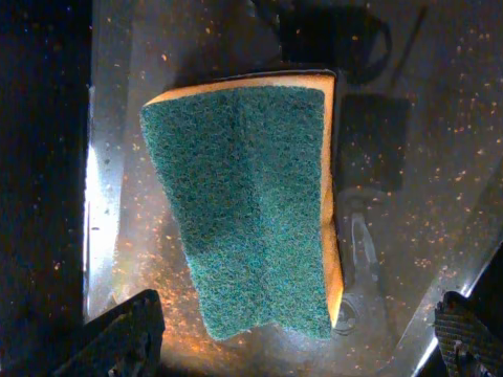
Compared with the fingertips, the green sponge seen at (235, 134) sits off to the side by 0.7 inches to the left.
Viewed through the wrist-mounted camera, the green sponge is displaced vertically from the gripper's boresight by 1.7 inches up.
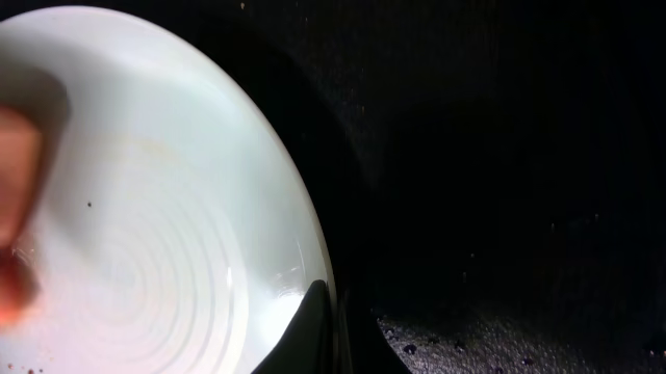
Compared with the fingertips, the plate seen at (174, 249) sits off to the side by 2.1 inches to the left.
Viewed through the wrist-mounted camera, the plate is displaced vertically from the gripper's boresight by 0.2 inches up.
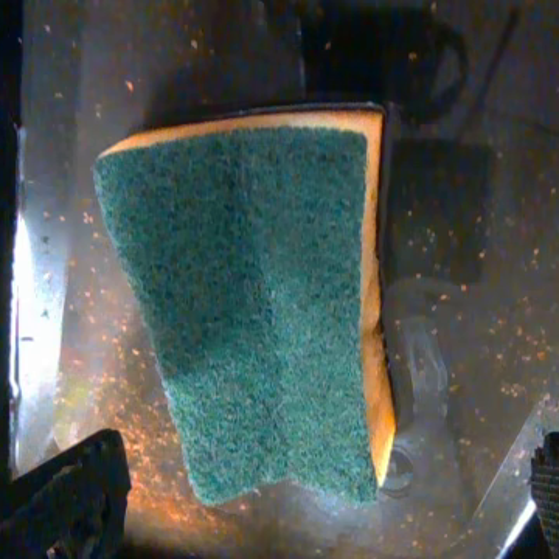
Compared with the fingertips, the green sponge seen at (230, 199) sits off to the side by 0.7 inches to the left.
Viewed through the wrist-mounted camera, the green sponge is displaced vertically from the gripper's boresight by 1.7 inches up.
